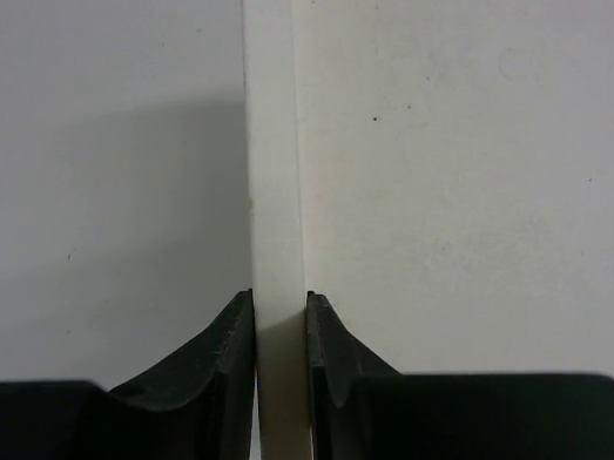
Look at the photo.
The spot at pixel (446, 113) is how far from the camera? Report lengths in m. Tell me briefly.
The spot at pixel (446, 113) lies at roughly 0.17 m from the camera.
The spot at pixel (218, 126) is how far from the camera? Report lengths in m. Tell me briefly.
The spot at pixel (218, 126) lies at roughly 0.41 m from the camera.
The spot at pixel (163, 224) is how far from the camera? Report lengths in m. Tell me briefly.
The spot at pixel (163, 224) lies at roughly 0.40 m from the camera.
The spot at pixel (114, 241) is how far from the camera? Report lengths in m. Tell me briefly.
The spot at pixel (114, 241) lies at roughly 0.40 m from the camera.
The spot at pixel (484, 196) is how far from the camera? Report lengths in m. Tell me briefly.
The spot at pixel (484, 196) lies at roughly 0.17 m from the camera.
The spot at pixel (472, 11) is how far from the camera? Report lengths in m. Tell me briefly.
The spot at pixel (472, 11) lies at roughly 0.17 m from the camera.
